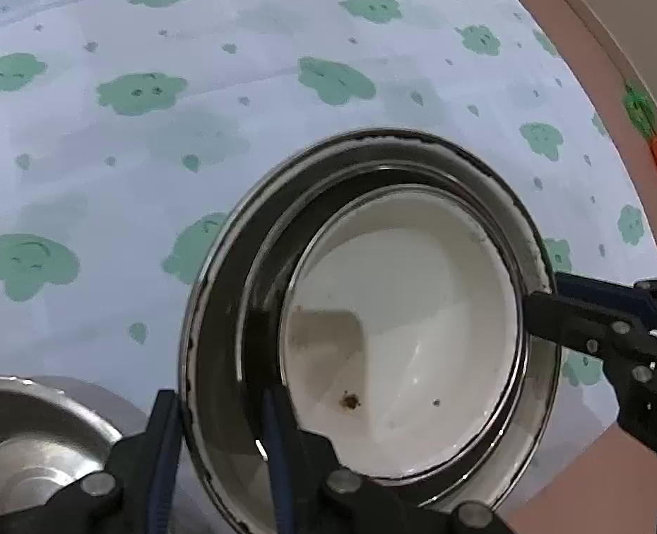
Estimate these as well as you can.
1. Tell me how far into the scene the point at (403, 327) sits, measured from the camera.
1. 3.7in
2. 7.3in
2.
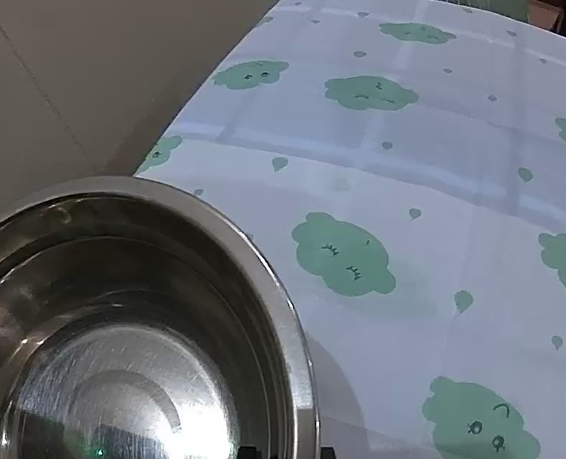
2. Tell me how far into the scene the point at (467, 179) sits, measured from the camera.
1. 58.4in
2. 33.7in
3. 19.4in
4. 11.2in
4.
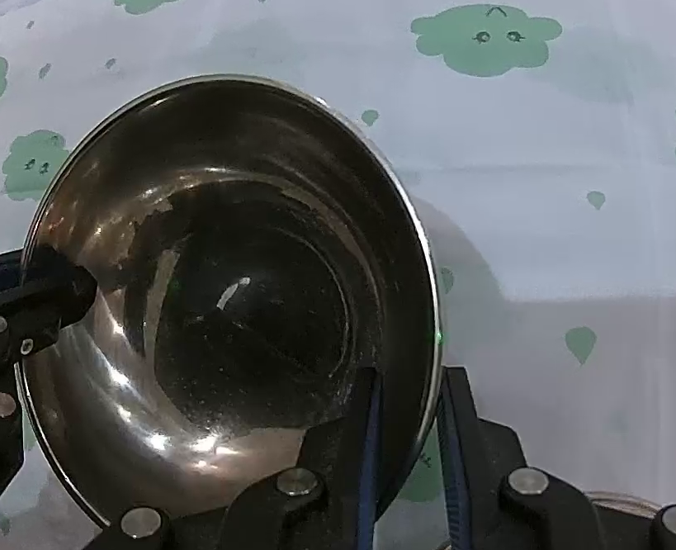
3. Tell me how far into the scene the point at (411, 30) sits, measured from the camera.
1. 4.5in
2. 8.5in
2.
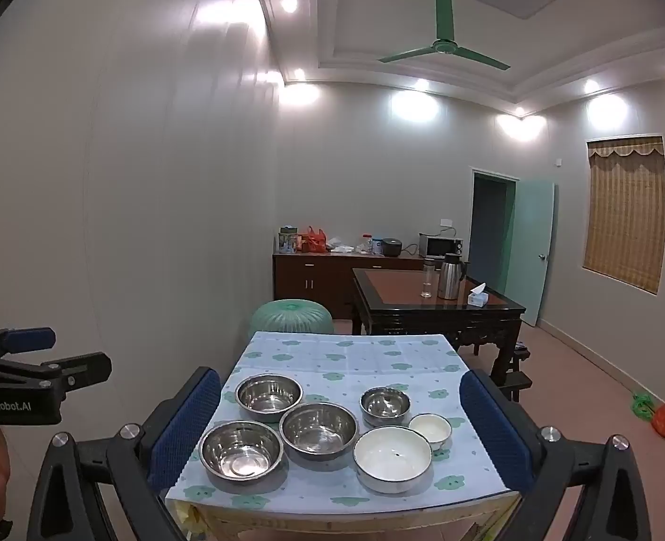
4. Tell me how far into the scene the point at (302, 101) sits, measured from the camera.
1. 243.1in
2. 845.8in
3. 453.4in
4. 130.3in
4.
